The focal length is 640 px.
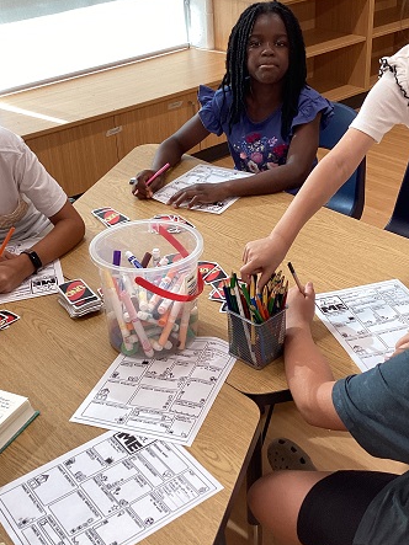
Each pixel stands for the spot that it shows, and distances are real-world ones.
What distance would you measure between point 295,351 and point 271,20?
1.37 m

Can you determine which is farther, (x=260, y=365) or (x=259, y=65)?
(x=259, y=65)

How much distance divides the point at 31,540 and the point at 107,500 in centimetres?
11

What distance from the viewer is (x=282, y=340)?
1.18 meters

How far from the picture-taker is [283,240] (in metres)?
1.32

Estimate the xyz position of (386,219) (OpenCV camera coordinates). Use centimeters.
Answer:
(90, -26, 317)

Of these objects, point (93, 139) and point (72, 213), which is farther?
point (93, 139)

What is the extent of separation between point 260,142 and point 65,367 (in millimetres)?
1244

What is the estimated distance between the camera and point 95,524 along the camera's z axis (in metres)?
0.90

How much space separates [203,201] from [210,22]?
2478 mm

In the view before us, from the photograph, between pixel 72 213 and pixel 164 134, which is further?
pixel 164 134

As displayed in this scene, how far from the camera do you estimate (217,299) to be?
1.35 m

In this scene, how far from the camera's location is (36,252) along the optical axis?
1.51 m

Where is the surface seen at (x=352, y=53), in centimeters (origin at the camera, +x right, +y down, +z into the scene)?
(103, -152, 440)

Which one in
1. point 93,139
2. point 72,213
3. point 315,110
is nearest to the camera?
point 72,213

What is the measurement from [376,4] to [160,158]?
11.6ft

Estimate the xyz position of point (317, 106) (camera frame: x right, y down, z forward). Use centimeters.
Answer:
(37, -55, 209)

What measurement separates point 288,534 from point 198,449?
1.13ft

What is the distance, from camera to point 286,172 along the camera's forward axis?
1.85 m

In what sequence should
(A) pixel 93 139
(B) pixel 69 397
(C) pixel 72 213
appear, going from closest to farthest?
(B) pixel 69 397
(C) pixel 72 213
(A) pixel 93 139

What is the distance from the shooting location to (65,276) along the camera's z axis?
149cm

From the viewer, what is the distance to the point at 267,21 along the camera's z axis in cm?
211

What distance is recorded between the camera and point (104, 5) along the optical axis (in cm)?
353
